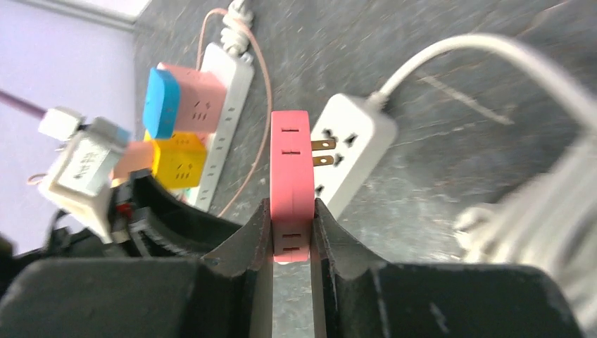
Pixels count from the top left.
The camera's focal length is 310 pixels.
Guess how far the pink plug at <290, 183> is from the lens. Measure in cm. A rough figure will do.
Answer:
12
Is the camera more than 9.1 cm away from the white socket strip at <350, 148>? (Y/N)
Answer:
Y
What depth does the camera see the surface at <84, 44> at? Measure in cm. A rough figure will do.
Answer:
72
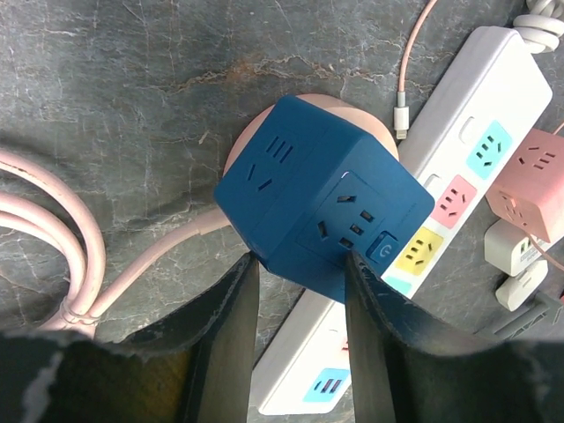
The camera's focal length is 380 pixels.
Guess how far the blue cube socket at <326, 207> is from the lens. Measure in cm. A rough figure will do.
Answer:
13
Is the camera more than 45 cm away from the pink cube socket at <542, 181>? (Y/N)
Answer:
N
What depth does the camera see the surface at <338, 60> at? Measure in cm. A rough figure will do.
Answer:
20
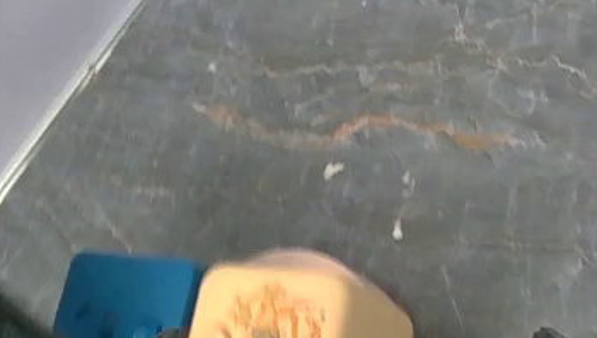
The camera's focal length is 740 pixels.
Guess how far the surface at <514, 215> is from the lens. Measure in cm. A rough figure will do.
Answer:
29
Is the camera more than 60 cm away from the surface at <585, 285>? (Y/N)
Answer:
N
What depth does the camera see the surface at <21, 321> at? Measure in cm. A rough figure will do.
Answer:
23
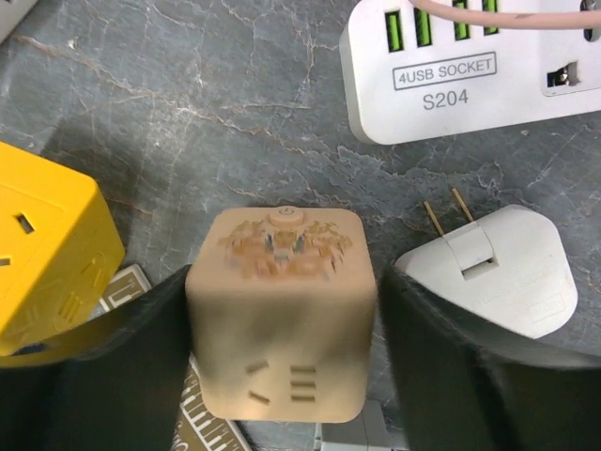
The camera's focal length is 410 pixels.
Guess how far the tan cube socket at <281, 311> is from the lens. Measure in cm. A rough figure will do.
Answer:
11
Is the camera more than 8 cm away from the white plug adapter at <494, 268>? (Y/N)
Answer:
Y
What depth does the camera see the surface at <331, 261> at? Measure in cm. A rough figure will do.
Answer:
12
